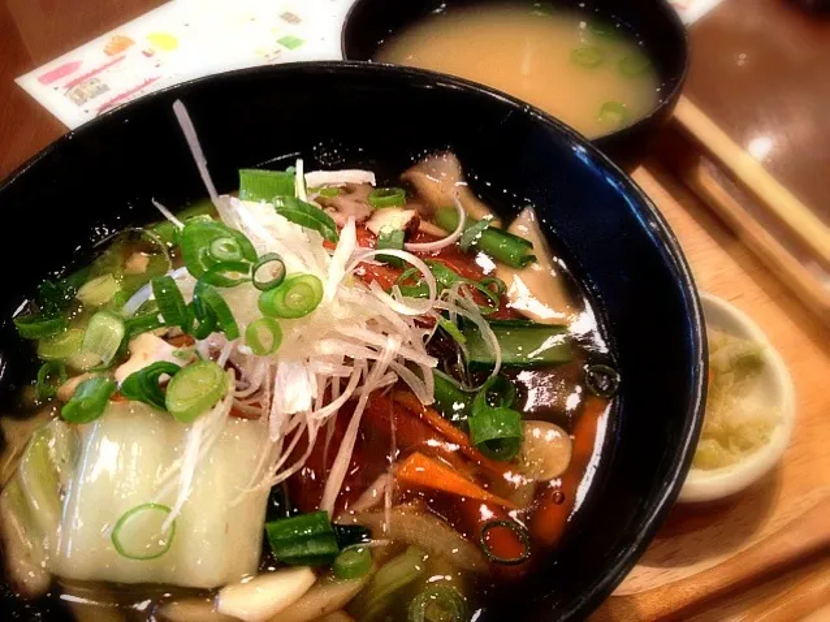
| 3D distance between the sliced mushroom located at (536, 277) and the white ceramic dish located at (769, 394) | 8 centimetres. |
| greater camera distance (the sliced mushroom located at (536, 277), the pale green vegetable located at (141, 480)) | The sliced mushroom. |
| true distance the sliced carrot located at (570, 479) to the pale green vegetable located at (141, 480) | 11 centimetres. |
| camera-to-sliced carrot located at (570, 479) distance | 31 centimetres. |
